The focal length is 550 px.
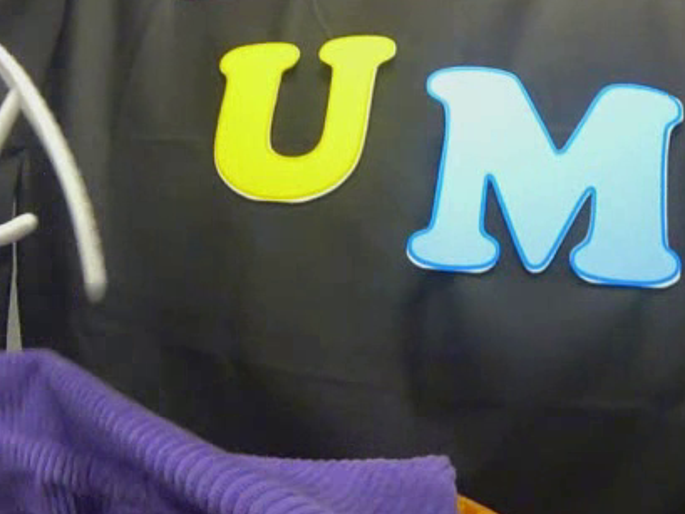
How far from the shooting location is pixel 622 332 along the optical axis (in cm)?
57.5

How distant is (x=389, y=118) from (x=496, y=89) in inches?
6.01

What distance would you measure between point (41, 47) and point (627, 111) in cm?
123.1

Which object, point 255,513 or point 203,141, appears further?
point 203,141

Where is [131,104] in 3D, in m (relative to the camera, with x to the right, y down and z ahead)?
(-0.407, -0.319, 0.924)

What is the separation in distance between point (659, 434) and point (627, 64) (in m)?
0.553

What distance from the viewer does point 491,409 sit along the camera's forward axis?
0.625 metres

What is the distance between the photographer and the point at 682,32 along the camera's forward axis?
0.571m

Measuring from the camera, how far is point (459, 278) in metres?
0.653

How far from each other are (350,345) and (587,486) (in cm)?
37.6

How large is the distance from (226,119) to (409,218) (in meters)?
0.362

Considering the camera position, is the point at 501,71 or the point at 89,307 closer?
the point at 501,71

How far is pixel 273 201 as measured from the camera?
0.767 meters

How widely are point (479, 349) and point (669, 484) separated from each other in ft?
1.091

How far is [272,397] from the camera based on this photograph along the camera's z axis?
0.739 m

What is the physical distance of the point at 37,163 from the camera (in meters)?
1.012

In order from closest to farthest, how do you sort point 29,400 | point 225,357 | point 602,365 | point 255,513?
point 255,513 → point 29,400 → point 602,365 → point 225,357

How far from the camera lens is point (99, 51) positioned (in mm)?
995

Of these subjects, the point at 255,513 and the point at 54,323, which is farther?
the point at 54,323

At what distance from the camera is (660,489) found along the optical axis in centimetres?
54.2

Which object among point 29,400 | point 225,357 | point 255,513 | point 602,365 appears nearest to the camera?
point 255,513

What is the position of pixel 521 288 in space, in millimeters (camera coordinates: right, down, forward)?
(215, 44, 623)

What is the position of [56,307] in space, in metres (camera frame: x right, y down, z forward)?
(-0.563, 0.108, 0.938)
